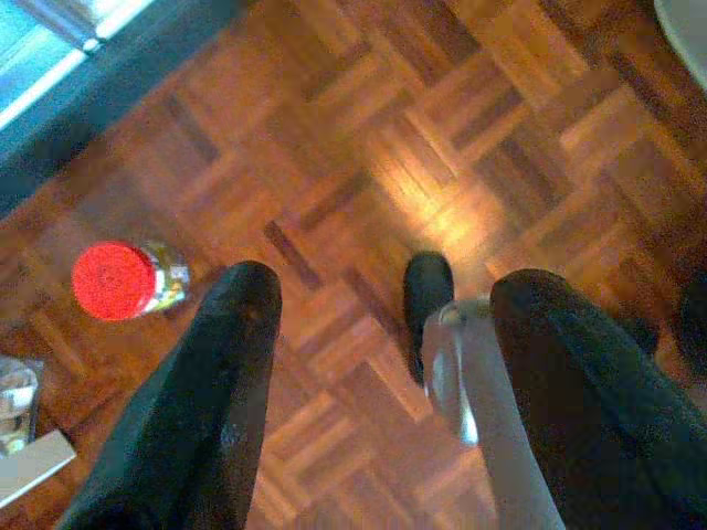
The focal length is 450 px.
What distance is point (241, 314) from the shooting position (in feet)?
0.25

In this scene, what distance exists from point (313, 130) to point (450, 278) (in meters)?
0.29

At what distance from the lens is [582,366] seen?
6.6 cm

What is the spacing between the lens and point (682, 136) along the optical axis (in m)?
0.62

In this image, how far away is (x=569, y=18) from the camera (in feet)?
2.05

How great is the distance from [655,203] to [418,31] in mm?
413

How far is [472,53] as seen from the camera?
0.63m

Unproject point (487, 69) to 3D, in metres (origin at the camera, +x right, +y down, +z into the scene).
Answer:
(0.183, -0.274, 0.631)

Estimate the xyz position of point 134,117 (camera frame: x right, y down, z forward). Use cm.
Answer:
(-32.5, -21.4, 65.4)

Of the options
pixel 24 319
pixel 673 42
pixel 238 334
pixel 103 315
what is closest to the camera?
pixel 238 334

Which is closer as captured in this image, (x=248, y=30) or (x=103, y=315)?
(x=103, y=315)

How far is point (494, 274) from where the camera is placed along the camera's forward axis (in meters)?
0.64

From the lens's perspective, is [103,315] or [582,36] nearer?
[103,315]

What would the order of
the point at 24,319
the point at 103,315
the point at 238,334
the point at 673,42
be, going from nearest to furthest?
the point at 238,334, the point at 103,315, the point at 673,42, the point at 24,319

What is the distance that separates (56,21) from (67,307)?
1.275 feet

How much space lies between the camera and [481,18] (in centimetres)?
62.8

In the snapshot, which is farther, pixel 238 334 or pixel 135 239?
pixel 135 239

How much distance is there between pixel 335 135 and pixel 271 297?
0.58m

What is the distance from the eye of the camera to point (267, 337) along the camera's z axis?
0.284ft

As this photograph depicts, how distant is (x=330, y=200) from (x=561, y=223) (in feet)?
1.08

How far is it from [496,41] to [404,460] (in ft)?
2.02

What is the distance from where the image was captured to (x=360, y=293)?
2.142 ft

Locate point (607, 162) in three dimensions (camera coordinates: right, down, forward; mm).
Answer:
(351, -142, 630)
